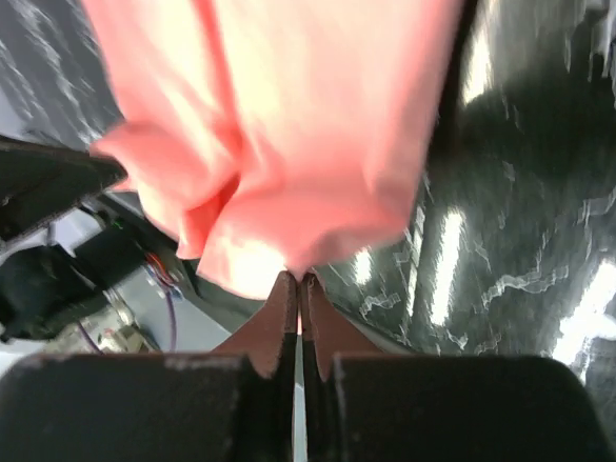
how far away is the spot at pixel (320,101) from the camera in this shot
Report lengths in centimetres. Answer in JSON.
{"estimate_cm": 16.6}
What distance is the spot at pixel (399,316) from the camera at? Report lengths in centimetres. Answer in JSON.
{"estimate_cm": 23.1}
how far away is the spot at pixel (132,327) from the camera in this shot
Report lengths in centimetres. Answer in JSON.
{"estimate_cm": 88.7}
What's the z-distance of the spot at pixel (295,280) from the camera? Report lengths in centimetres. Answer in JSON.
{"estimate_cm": 13.7}
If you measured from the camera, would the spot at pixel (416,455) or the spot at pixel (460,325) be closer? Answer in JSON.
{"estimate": "spot at pixel (416,455)"}
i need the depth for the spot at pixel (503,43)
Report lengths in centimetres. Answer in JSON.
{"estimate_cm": 11.7}
